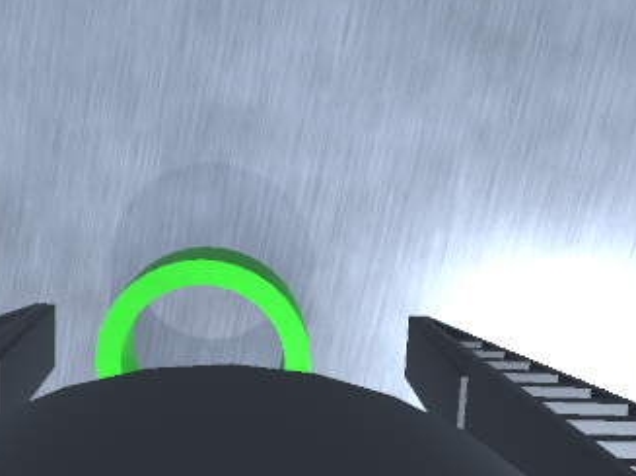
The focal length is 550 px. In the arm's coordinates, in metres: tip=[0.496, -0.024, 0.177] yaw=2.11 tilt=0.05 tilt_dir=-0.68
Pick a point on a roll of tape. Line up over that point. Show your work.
Roll of tape: pixel (205, 271)
Where the gripper would land: (248, 236)
Gap right in the picture ≈ -0.018 m
Gap up in the picture ≈ -0.011 m
Picture right, in the arm's axes = (cos(yaw), sin(yaw)) = (cos(2.11), sin(2.11)) = (-0.513, 0.858)
Picture up, in the arm's axes = (-sin(yaw), cos(yaw)) = (-0.858, -0.513)
Move = gap right · picture right + gap up · picture up = -0.018 · (-0.513, 0.858) + (-0.011) · (-0.858, -0.513) = (0.019, -0.010) m
New position = tip + move = (0.496, -0.024) + (0.019, -0.010) = (0.515, -0.034) m
Distance to move = √(0.019² + (-0.010)²) = 0.021 m
Lined up before the move (within 0.02 m)? 0.021 ≥ 0.02, so no
